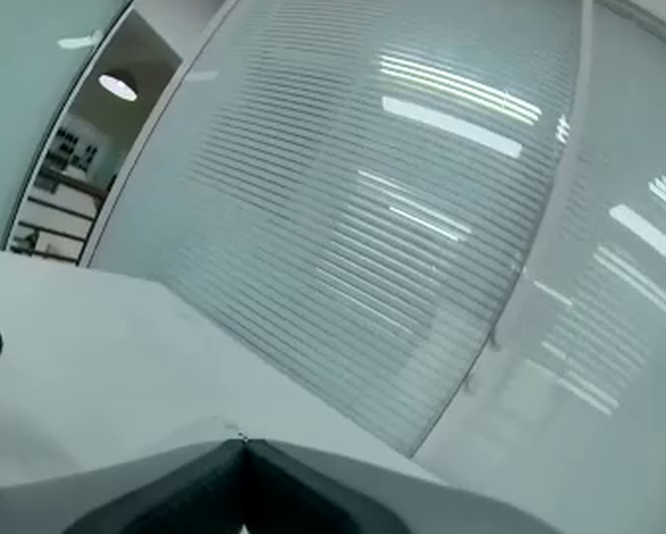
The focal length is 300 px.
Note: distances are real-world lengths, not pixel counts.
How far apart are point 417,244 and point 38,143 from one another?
74.51 inches

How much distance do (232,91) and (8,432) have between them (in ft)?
3.176

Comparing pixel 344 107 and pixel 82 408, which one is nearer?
pixel 82 408

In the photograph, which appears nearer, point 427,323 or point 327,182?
point 427,323

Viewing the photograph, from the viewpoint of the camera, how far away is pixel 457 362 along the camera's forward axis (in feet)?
1.887

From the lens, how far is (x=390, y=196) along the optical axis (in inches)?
26.28

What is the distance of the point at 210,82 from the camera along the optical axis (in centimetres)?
83.8

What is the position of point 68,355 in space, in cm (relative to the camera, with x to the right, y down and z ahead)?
(-30.0, 10.0, 24.4)

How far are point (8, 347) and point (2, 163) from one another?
164.5 centimetres

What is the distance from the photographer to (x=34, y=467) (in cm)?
11.4

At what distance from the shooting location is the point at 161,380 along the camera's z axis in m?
0.318

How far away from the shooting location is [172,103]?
843mm

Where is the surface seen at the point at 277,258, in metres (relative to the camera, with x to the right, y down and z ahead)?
(-0.125, -0.022, 0.680)

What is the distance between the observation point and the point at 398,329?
0.609 meters

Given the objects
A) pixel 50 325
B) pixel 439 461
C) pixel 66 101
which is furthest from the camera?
pixel 66 101

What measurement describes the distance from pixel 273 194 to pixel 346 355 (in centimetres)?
41.2

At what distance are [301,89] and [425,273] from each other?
58.3 cm

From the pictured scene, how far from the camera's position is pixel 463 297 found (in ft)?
1.966

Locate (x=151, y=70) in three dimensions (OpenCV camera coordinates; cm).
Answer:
(-143.2, -176.3, 201.4)

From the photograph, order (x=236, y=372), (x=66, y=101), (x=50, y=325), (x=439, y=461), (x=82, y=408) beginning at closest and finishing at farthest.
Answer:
(x=82, y=408), (x=50, y=325), (x=236, y=372), (x=439, y=461), (x=66, y=101)

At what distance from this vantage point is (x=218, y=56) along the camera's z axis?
0.861 metres

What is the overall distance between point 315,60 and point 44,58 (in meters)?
1.501

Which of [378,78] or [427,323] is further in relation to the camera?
[378,78]
